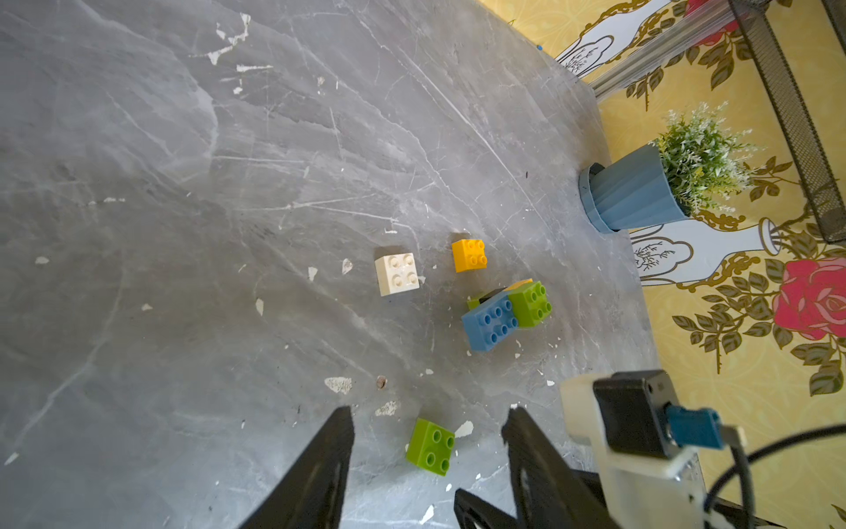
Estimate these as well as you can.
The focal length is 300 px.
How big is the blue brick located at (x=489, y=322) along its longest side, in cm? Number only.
5
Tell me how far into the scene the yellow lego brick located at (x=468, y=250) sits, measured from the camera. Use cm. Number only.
32
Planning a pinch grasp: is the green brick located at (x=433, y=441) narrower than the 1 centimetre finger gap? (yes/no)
no
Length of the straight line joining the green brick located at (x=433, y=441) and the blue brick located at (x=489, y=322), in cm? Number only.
10
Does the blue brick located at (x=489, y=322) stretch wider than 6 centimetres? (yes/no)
no
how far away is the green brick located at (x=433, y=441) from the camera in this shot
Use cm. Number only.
25
